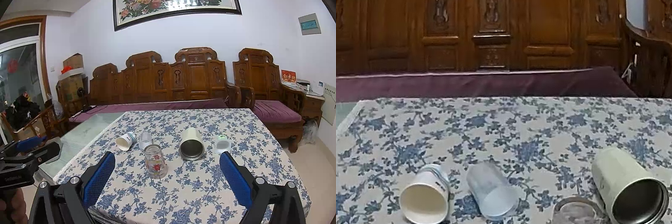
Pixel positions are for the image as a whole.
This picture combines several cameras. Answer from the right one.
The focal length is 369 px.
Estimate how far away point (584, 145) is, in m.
0.74
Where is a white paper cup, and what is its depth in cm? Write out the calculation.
Position in the image: (426, 194)
Edge pixels: (400, 195), (450, 195)
Size in the image = 450 - 400 = 50 px
True size: about 7.2 cm
Distance = focal length * true size / size in the image = 369 * 7.2 / 50 = 53.1 cm
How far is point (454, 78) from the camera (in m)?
1.45
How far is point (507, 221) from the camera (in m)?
0.54
